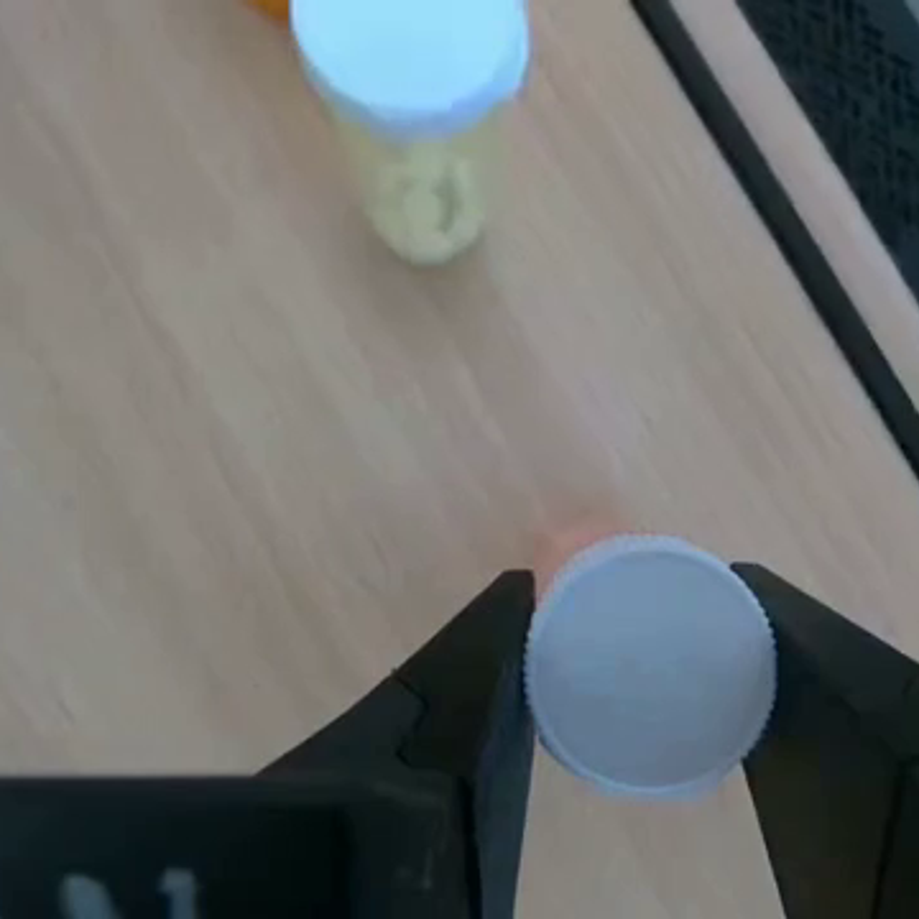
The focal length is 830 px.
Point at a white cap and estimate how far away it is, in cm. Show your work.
Pixel: (649, 672)
Endpoints: (649, 537), (649, 797)
Apparent span = 797 - 537 = 260 px
True span: about 2.7 cm
Distance = focal length * true span / apparent span = 830 * 2.7 / 260 = 8.6 cm
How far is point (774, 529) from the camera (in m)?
0.159
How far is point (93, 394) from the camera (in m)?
0.150
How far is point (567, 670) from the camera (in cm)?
8.5
